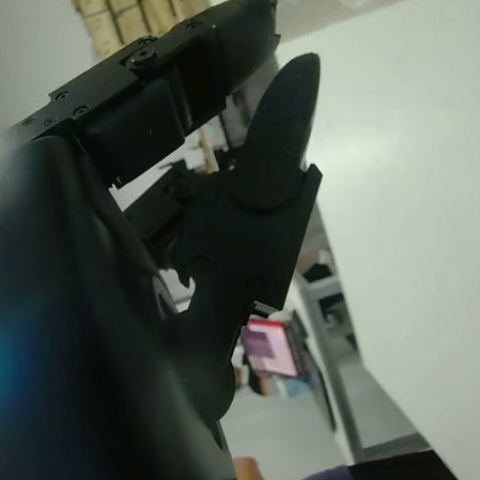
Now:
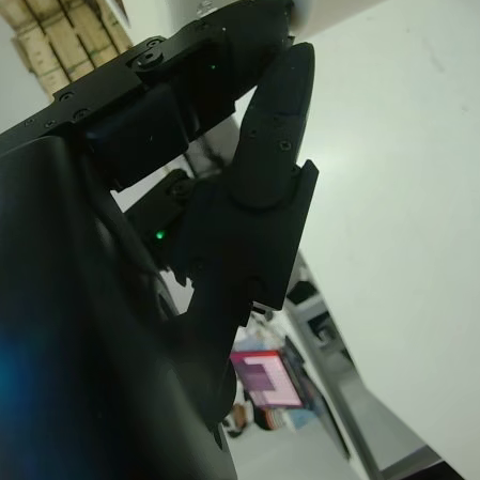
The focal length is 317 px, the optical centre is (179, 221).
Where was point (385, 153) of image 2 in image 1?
[431, 140]
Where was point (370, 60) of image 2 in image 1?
[435, 40]
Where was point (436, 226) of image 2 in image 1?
[468, 221]
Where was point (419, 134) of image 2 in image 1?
[470, 124]
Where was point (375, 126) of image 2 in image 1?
[427, 111]
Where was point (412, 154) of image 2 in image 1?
[458, 145]
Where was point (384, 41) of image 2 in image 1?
[452, 22]
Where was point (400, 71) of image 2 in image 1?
[463, 56]
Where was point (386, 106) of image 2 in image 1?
[442, 91]
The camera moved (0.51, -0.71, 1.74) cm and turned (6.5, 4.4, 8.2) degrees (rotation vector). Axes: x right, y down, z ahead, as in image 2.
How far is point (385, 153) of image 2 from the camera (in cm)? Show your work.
Same point in image 1: (431, 140)
Lens distortion: small
With the camera's turn undone = (431, 140) rotated by (-6.5, -4.4, -8.2) degrees = (377, 150)
Disparity in x = 377 - 385 = -8 px, too small to triangulate
Depth by eye: about 29.7 cm
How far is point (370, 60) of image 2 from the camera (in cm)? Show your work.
Same point in image 1: (435, 40)
Lens distortion: small
With the camera's turn undone = (435, 40) rotated by (-6.5, -4.4, -8.2) degrees = (362, 64)
Disparity in x = 362 - 370 = -8 px, too small to triangulate
Depth by eye: about 25.5 cm
